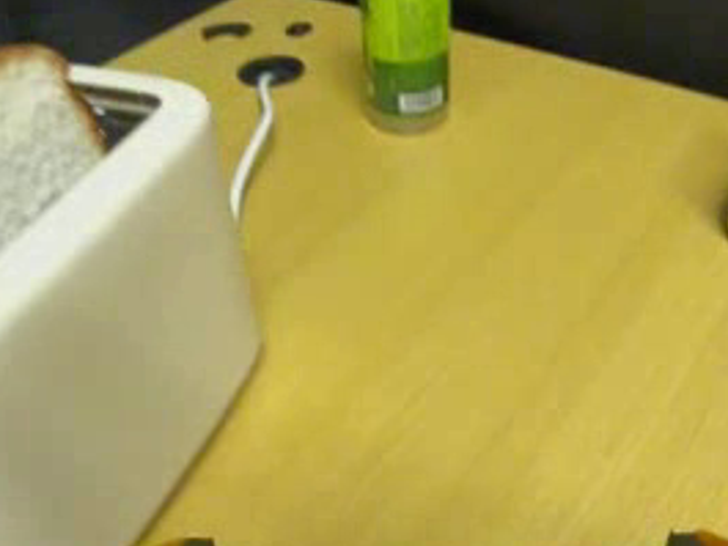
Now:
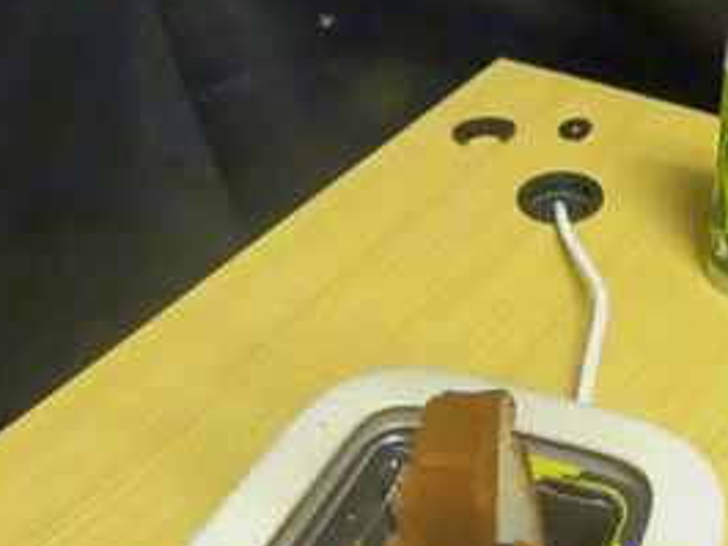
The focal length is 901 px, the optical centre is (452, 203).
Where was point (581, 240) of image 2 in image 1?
[274, 96]
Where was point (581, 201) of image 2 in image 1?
[285, 74]
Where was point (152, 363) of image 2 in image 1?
out of view
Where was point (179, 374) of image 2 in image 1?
out of view
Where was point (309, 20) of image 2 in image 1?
out of view
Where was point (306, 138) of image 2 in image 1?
hidden
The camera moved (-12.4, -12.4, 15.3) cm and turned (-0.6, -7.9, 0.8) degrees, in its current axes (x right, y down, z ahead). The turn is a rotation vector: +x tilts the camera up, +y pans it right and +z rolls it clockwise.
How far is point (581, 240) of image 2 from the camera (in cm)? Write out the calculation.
Same point in image 1: (274, 96)
Lens distortion: too large to triangulate
Estimated depth ≈ 55.5 cm
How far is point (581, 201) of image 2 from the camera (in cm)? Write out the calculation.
Same point in image 1: (285, 74)
Lens distortion: too large to triangulate
Estimated depth ≈ 58.6 cm
